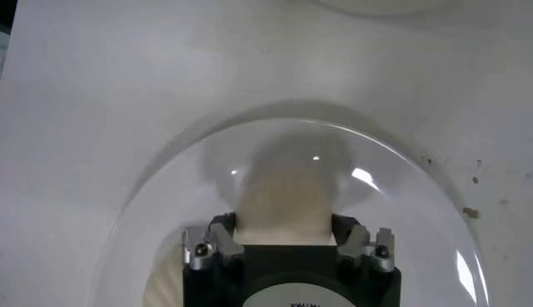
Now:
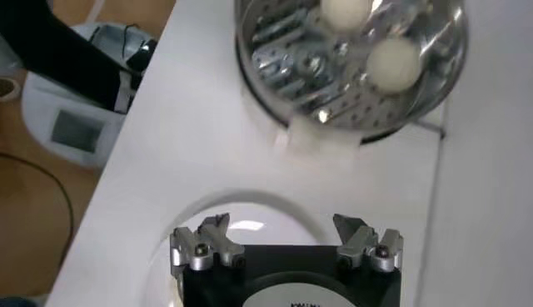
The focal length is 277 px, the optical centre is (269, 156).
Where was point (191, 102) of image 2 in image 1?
out of view
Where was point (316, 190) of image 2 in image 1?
[409, 83]
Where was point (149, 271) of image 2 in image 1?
[109, 274]
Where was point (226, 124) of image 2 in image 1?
out of view
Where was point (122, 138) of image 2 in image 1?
[21, 32]
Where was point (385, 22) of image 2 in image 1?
out of view
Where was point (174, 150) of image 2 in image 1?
[125, 43]
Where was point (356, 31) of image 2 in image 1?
out of view
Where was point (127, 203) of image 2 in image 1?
[55, 152]
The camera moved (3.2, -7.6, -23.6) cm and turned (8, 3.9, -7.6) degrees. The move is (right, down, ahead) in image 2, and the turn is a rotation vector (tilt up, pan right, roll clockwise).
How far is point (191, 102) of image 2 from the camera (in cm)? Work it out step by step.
In image 1: out of view, so can't triangulate
Depth by eye ≈ 51.6 cm
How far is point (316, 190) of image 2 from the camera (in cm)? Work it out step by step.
In image 1: (409, 83)
Lens distortion: small
With the camera's turn undone = (409, 83) rotated by (-8, -3.9, 7.6) degrees = (389, 141)
Disparity in x = 389 - 316 = 73 px
Pixels from centre = 389 - 269 = 120 px
Depth = (focal length * move right - pixels from centre * move ahead) / disparity = (277 * 3.2 - 120 * (-23.6)) / 73 = (886.4 - (-2832)) / 73 = 3718.4 / 73 = 50.9 cm
